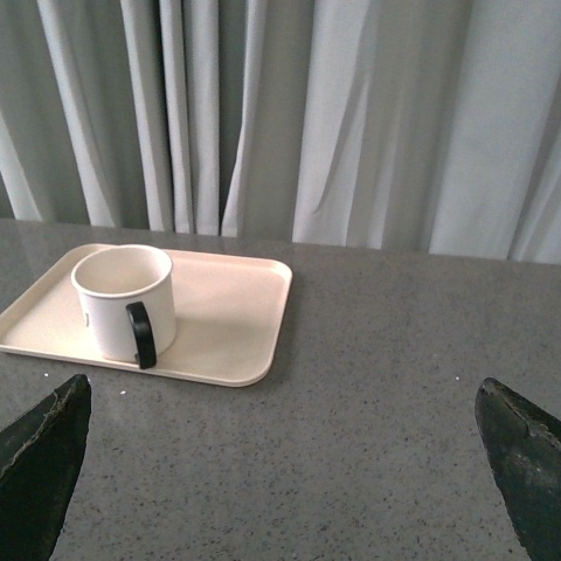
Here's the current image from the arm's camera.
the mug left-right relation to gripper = left
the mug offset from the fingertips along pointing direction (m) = 0.352
